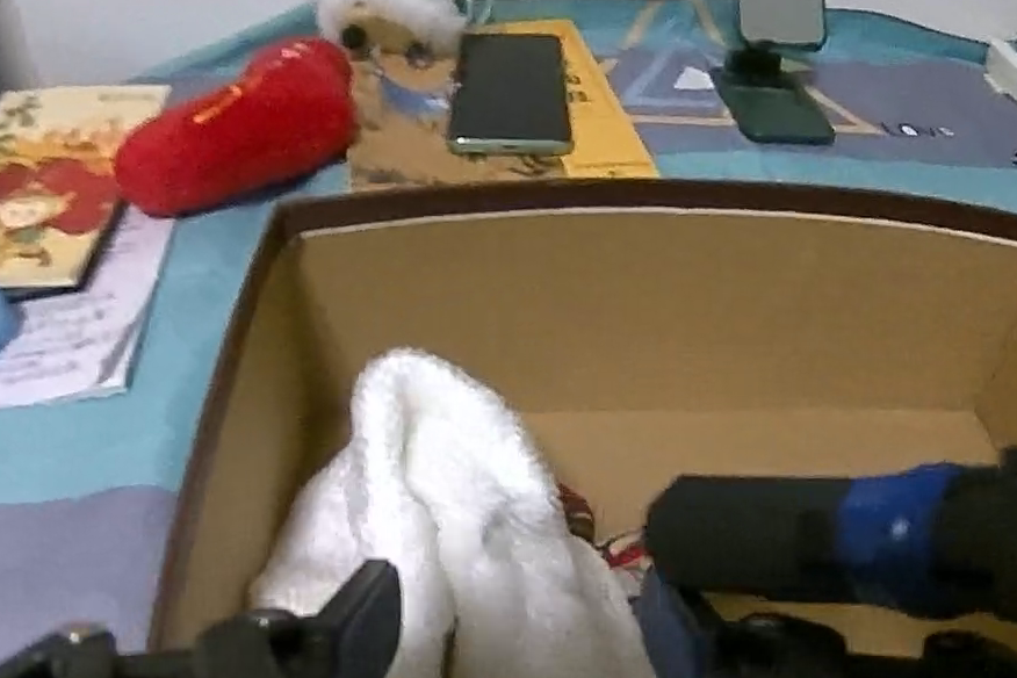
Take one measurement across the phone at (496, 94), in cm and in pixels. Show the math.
Physical size ≈ 7.3 cm
Edge pixels: (452, 94), (566, 96)
Size in the image = √((566 − 452)² + (96 − 94)²) = 114 px
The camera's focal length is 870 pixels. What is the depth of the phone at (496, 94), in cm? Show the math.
Distance = focal length × physical size / size in the image = 870 × 7.3 / 114 = 55.7 cm
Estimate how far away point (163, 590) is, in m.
0.181
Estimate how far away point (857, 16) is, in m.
0.659
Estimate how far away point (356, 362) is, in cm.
33.2
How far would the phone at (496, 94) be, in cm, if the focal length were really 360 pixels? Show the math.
Distance = focal length × physical size / size in the image = 360 × 7.3 / 114 = 23.1 cm
